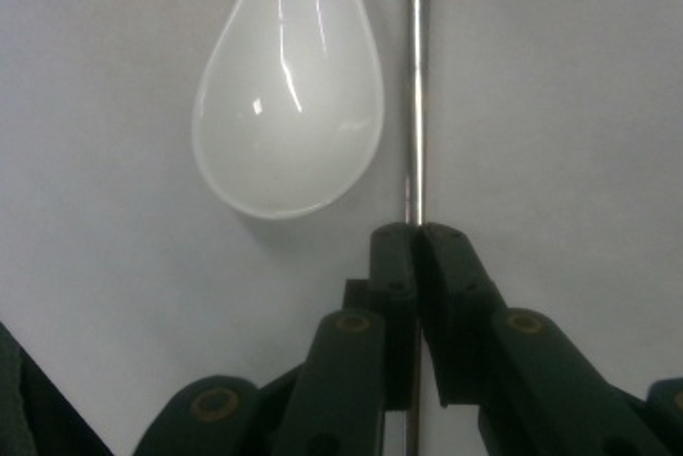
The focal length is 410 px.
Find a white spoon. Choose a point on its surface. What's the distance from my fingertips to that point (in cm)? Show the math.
Where the fingertips would meet: pixel (411, 252), depth ~ 11.2 cm
White spoon: pixel (289, 113), depth ~ 10.2 cm
Forward = object depth - fingertip depth = 10.2 - 11.2 = -1.0 cm
Right of the fingertips ~ -3.1 cm
Down from the fingertips ~ -3.5 cm
Straight-line distance = sqrt(forward**2 + right**2 + down**2) = sqrt((-1.0)**2 + (-3.1)**2 + (-3.5)**2) = 4.8 cm
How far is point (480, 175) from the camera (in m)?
0.108
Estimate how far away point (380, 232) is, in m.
0.095
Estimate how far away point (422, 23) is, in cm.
10.4
